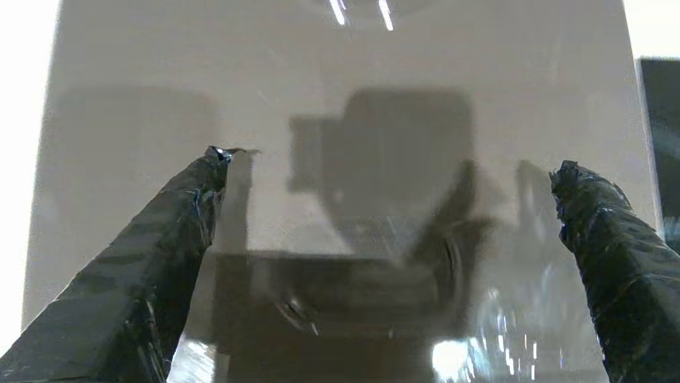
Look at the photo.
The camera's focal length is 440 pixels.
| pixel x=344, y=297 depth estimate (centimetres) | 15 |
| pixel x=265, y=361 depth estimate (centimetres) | 14 |
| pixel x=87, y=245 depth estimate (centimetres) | 15 |
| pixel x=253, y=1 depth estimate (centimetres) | 17 |
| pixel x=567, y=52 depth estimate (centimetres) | 18 |
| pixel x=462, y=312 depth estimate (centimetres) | 15 |
